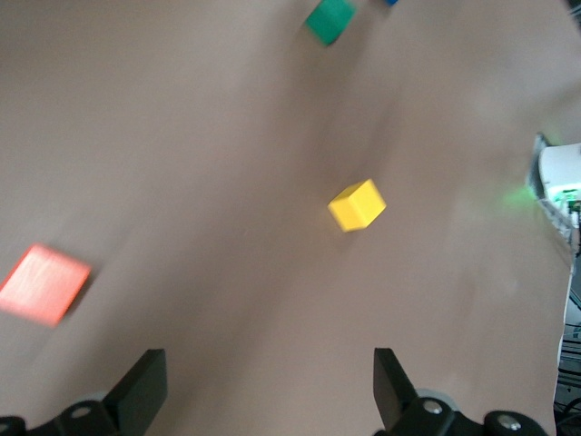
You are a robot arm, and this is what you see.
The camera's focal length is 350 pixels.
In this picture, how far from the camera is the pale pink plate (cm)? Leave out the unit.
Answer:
not in view
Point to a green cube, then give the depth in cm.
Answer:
[330, 18], 51.6 cm
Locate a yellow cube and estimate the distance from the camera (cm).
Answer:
[357, 204], 48.3 cm
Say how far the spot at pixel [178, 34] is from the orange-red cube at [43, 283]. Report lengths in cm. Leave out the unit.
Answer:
33.0
